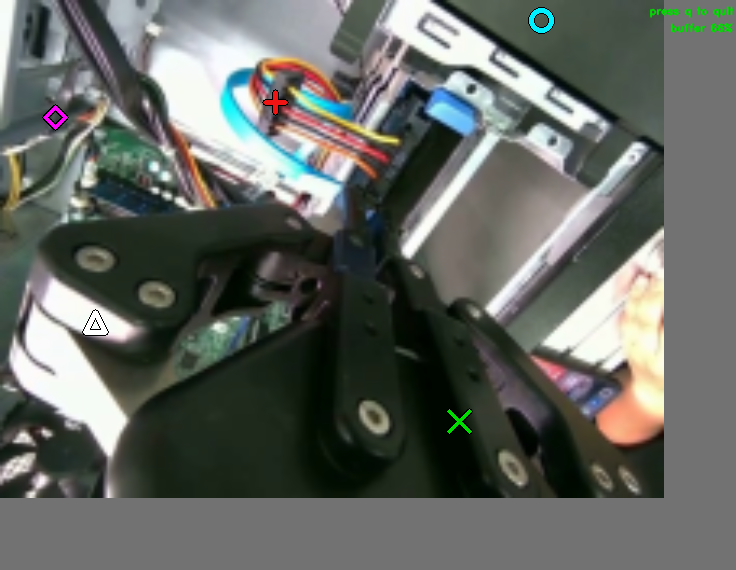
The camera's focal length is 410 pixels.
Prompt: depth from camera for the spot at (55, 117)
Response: 8.6 inches

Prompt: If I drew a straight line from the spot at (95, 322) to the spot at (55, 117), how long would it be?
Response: 8.1 inches

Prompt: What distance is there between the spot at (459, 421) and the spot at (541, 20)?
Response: 4.3 inches

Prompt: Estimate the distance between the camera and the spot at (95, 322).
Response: 2.6 inches

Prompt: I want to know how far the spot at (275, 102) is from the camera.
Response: 5.7 inches

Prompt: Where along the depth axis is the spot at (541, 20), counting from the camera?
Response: 4.4 inches

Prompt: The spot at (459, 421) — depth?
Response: 2.9 inches

